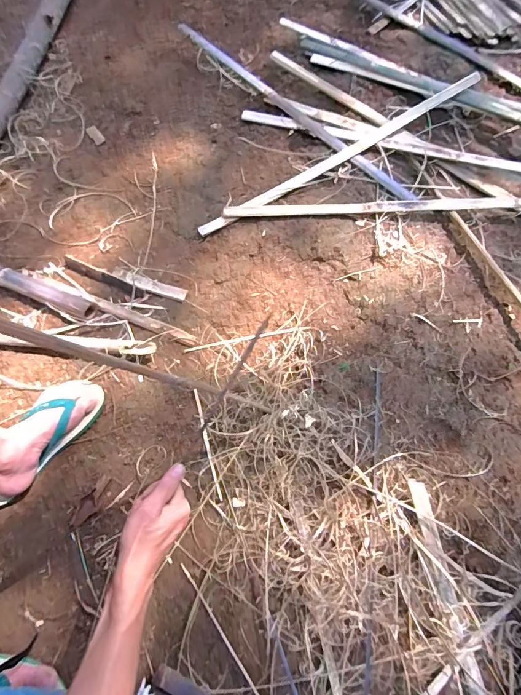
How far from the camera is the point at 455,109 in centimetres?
110.8

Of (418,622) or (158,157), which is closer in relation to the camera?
(418,622)

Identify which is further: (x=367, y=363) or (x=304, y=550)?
(x=367, y=363)

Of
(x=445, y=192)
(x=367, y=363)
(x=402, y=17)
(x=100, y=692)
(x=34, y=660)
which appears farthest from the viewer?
(x=402, y=17)

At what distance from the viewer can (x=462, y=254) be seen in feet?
3.14

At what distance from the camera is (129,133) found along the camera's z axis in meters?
1.08

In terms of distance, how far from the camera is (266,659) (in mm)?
640

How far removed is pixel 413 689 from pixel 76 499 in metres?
0.66

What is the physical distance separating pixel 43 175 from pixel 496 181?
3.929 ft

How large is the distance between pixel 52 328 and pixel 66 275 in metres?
0.14

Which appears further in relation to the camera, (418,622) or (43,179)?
(43,179)

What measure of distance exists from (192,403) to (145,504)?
13.99 inches

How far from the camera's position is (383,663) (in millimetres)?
648

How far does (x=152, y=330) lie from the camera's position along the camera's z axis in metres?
0.86

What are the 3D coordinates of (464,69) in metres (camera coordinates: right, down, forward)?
(0.624, -0.851, 1.195)

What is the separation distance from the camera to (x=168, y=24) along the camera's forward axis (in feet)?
4.17

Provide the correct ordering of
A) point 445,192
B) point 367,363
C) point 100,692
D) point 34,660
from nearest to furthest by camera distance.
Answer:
point 100,692
point 34,660
point 367,363
point 445,192

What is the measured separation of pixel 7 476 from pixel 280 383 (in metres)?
0.51

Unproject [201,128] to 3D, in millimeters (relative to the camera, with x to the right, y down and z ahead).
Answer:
(-165, -606, 1083)

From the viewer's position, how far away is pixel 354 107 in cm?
108.2

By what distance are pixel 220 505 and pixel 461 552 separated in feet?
1.46

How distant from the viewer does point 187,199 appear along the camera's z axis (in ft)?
3.29

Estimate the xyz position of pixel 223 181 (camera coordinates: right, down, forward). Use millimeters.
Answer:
(-97, -433, 1017)
